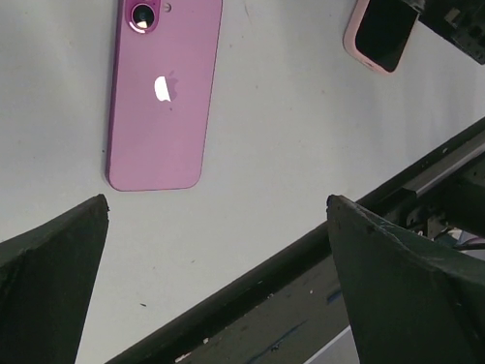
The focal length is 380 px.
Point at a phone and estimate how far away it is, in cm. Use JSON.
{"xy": [170, 11], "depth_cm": 24.5}
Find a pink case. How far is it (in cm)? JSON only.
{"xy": [348, 30], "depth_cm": 33.7}
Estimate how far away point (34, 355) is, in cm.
9.2
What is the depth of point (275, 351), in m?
0.401
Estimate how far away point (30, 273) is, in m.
0.090
